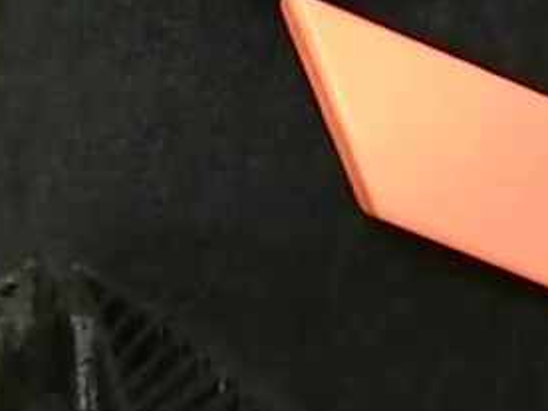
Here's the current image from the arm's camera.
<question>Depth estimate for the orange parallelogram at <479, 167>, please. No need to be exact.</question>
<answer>It's 14 centimeters away.</answer>
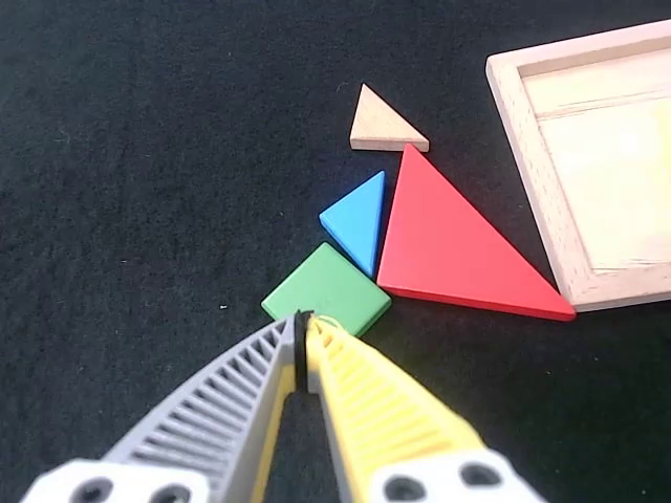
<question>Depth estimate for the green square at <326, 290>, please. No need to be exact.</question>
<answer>It's 17 centimeters away.</answer>
